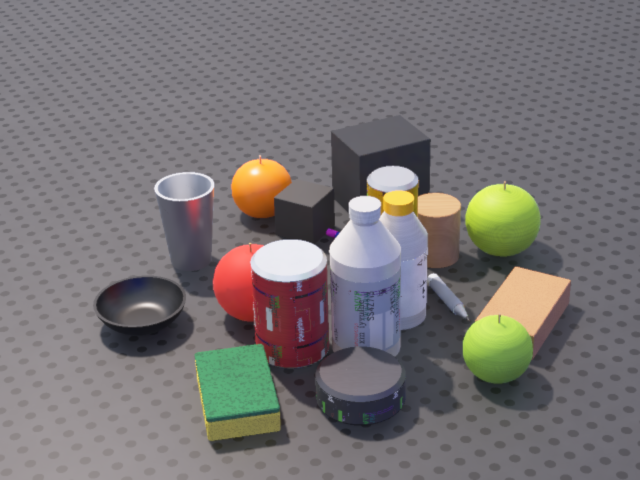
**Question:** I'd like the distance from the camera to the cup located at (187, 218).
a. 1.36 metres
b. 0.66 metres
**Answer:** a

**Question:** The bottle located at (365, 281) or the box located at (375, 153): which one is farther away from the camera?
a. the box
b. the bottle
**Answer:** a

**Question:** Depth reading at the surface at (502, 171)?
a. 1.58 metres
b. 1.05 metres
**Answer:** a

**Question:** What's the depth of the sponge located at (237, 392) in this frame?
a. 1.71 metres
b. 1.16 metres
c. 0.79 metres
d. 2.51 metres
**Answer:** b

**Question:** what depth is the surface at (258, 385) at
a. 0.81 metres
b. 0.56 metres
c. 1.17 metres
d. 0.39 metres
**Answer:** c

